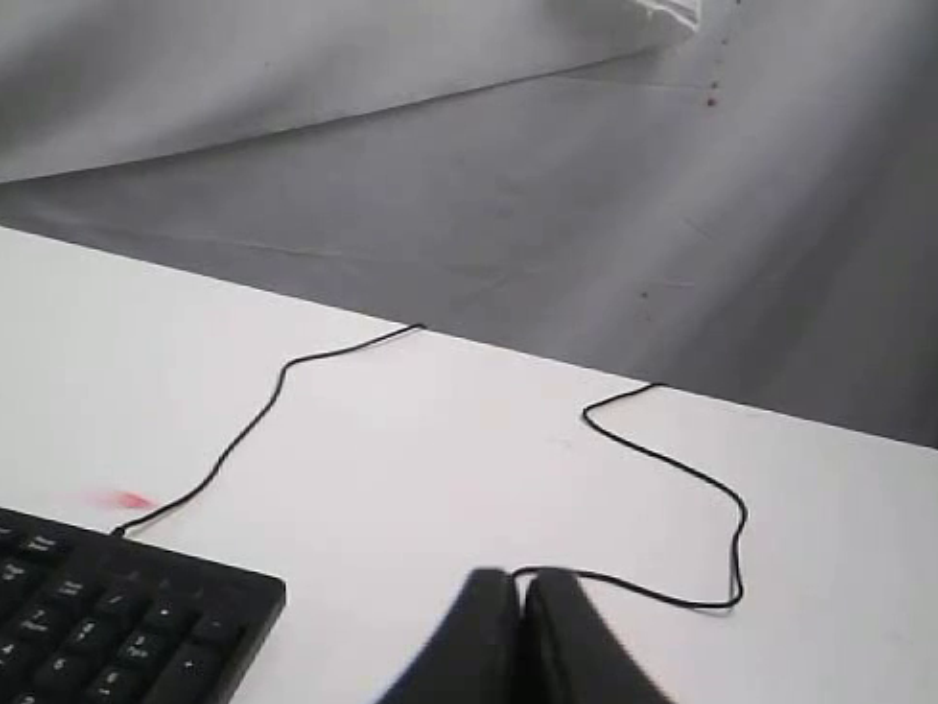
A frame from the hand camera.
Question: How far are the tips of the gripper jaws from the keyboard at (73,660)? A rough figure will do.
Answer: From the fingertips, the distance to the keyboard comes to 27 cm.

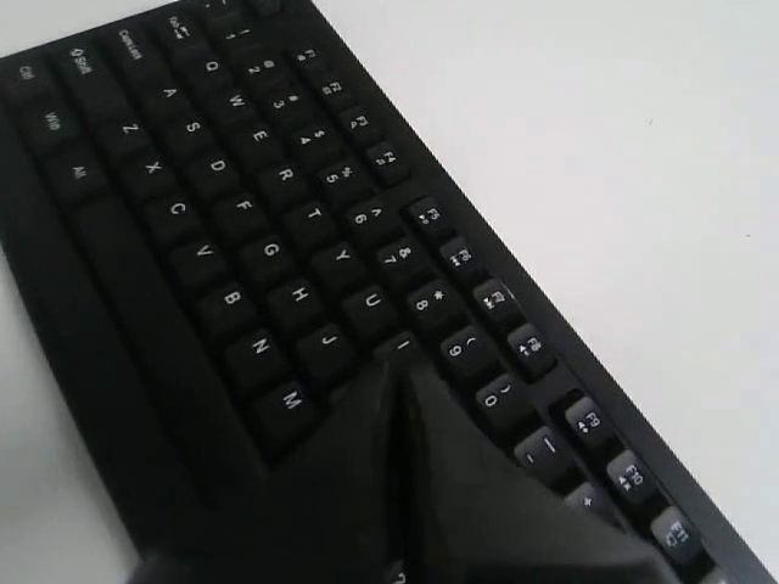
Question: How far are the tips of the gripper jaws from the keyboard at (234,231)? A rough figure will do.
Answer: From the fingertips, the distance to the keyboard comes to 11 cm.

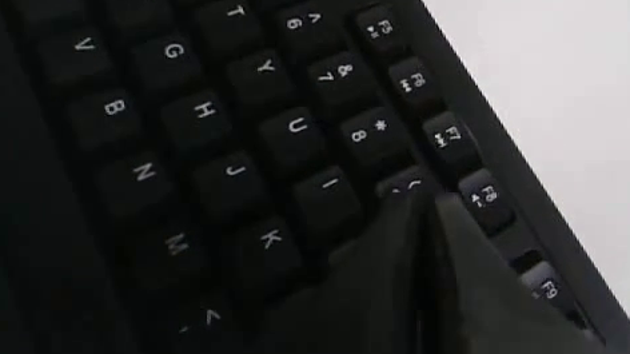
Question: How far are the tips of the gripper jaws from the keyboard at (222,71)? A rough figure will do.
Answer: From the fingertips, the distance to the keyboard comes to 9 cm.

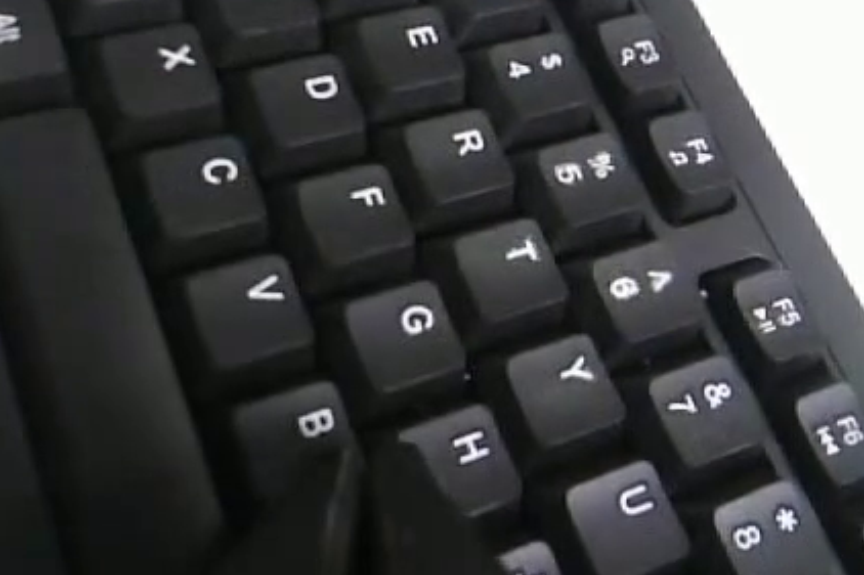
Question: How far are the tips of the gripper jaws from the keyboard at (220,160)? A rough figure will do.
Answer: From the fingertips, the distance to the keyboard comes to 6 cm.

